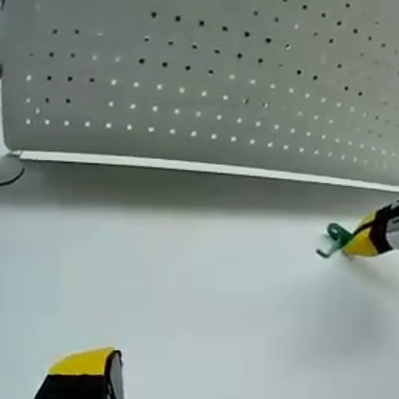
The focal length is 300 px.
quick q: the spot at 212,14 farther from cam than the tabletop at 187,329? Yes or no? Yes.
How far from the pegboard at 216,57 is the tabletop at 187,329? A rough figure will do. About 27cm.
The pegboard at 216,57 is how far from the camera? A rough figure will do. About 31cm.
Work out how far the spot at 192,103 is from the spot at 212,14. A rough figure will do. About 10cm.
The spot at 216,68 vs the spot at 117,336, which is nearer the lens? The spot at 117,336.
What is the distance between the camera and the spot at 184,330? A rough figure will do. About 21cm.
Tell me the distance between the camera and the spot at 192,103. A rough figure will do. About 34cm.
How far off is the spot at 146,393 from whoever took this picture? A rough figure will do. About 17cm.
